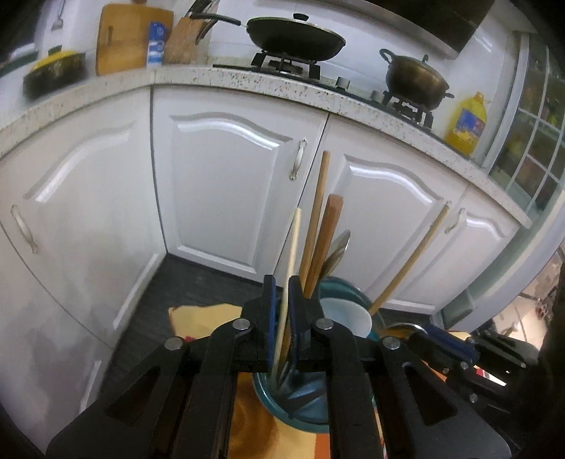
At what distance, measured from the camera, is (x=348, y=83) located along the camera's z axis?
43.7 centimetres

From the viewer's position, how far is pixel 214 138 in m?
0.484

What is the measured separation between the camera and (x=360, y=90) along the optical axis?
78.8cm

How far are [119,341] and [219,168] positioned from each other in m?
0.671

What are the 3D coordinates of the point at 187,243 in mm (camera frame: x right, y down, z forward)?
(-347, 43, 769)

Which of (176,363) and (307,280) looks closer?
(176,363)

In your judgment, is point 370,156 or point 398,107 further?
point 398,107

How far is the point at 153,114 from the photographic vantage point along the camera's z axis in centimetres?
44.6

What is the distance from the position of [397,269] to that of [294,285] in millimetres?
715

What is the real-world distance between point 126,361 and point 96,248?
416mm

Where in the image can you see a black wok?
[295, 36]

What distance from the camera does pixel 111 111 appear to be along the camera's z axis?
0.301m

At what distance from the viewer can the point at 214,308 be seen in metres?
0.275

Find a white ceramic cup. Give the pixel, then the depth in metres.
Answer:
(348, 316), 0.163 metres

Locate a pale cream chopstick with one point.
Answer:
[291, 268]

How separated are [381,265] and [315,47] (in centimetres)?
73.3

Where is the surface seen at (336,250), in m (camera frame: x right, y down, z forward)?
(0.039, 0.013, 0.146)

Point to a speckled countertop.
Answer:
(247,79)

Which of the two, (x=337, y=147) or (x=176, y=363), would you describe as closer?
(x=176, y=363)

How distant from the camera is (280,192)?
562 millimetres

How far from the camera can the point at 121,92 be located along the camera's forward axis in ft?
0.981
